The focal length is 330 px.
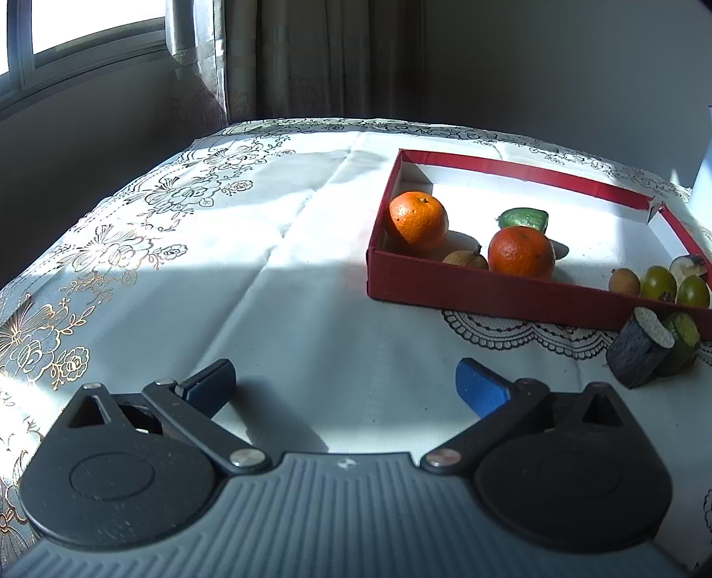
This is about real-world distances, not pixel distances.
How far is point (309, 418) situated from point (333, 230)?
15.5 centimetres

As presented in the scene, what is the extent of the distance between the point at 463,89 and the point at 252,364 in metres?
1.249

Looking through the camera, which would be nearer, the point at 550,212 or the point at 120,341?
the point at 120,341

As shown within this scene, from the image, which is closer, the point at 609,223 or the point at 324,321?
the point at 324,321

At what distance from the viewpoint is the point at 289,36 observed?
1.854 ft

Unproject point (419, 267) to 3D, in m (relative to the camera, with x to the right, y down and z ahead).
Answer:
(0.033, -0.011, 0.172)

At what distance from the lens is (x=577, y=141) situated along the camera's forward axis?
90.9 centimetres

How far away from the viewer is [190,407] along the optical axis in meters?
0.080

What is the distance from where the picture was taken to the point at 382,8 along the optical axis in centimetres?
81.2

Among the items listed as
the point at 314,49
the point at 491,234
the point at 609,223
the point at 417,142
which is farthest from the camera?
the point at 314,49

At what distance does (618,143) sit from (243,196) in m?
1.221

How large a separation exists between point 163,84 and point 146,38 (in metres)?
0.132

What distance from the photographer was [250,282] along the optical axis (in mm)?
207

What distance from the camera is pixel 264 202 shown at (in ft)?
0.958

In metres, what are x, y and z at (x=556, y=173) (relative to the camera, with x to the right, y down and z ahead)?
(0.208, -0.117, 0.285)

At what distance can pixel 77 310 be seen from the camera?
18.2cm

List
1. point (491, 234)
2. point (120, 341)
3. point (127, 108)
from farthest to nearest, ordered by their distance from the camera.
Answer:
point (127, 108), point (491, 234), point (120, 341)

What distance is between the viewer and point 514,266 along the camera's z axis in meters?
0.181

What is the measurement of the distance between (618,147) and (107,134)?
59.09 inches

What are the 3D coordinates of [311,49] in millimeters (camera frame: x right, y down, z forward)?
(-103, -577, 649)

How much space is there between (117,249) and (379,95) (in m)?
1.034

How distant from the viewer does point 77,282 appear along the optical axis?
20.6 centimetres

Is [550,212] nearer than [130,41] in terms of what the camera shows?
Yes
